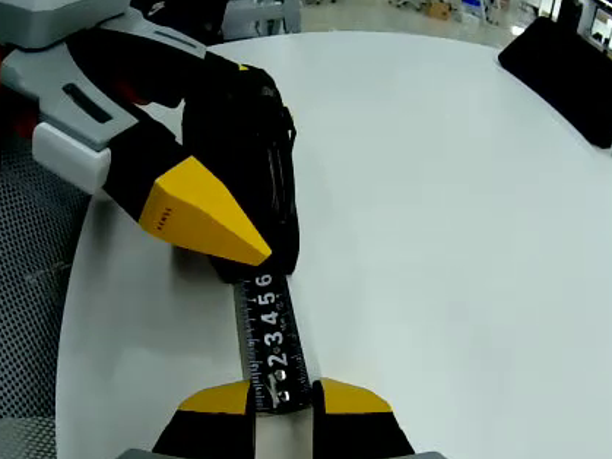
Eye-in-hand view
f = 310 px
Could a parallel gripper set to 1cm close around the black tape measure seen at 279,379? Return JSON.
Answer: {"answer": false}
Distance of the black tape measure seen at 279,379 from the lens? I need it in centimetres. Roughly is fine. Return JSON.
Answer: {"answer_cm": 11}
